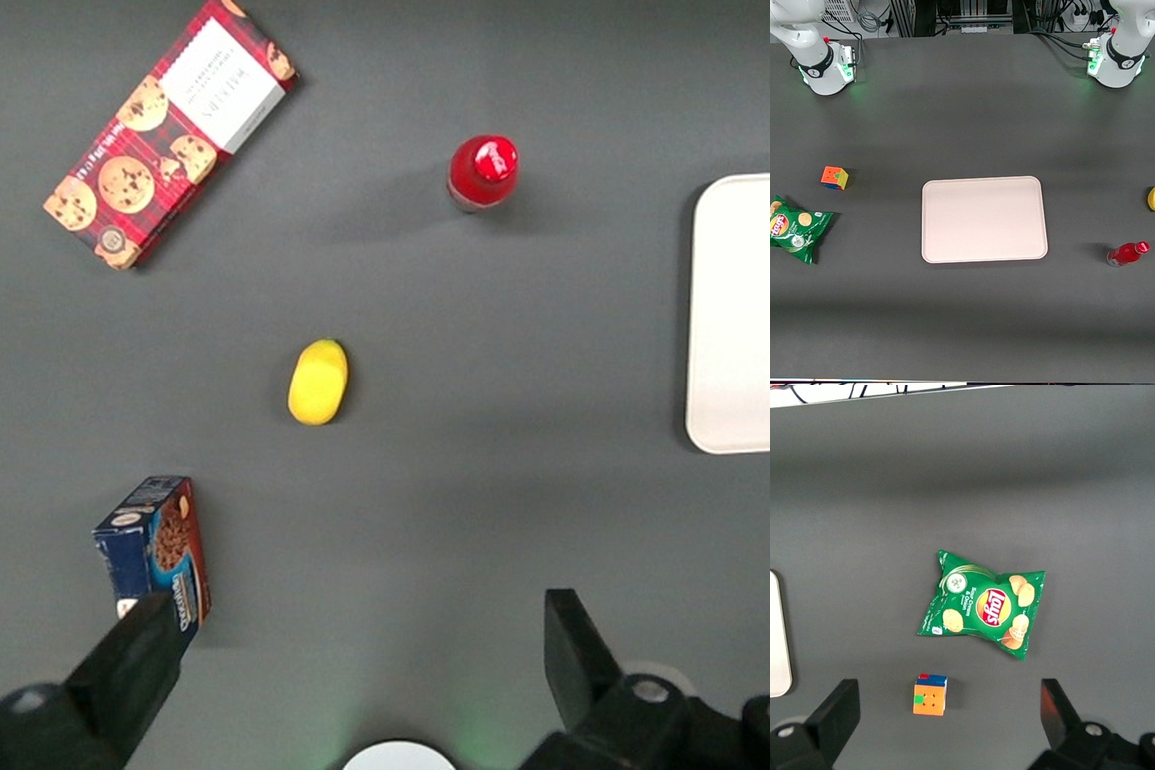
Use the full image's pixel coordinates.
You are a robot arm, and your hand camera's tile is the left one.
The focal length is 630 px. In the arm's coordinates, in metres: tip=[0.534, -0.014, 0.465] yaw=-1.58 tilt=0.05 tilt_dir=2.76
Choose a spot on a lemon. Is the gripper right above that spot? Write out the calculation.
Lemon: pixel (318, 381)
Spot straight below the gripper: (395, 341)
Error right in the picture ≈ -0.070 m
Error up in the picture ≈ -0.030 m
Picture right, in the arm's axes = (cos(yaw), sin(yaw)) = (cos(-1.58), sin(-1.58)) = (-0.009, -1.000)
Picture up, in the arm's axes = (-sin(yaw), cos(yaw)) = (1.000, -0.009)
Move = error right · picture right + error up · picture up = -0.070 · (-0.009, -1.000) + (-0.030) · (1.000, -0.009) = (-0.029, 0.070) m
Goal = tip + move = (0.534, -0.014) + (-0.029, 0.070) = (0.505, 0.056) m
Length of the move = √((-0.029)² + 0.070²) = 0.076 m
Lined up (within 0.02 m)? 0.076 ≥ 0.02, so no
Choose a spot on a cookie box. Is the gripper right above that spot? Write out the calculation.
Cookie box: pixel (153, 547)
Spot straight below the gripper: (395, 341)
Error right in the picture ≈ -0.211 m
Error up in the picture ≈ -0.166 m
Picture right, in the arm's axes = (cos(yaw), sin(yaw)) = (cos(-1.58), sin(-1.58)) = (-0.009, -1.000)
Picture up, in the arm's axes = (-sin(yaw), cos(yaw)) = (1.000, -0.009)
Move = error right · picture right + error up · picture up = -0.211 · (-0.009, -1.000) + (-0.166) · (1.000, -0.009) = (-0.164, 0.212) m
Goal = tip + move = (0.534, -0.014) + (-0.164, 0.212) = (0.370, 0.198) m
Length of the move = √((-0.164)² + 0.212²) = 0.268 m
Lined up (within 0.02 m)? 0.268 ≥ 0.02, so no
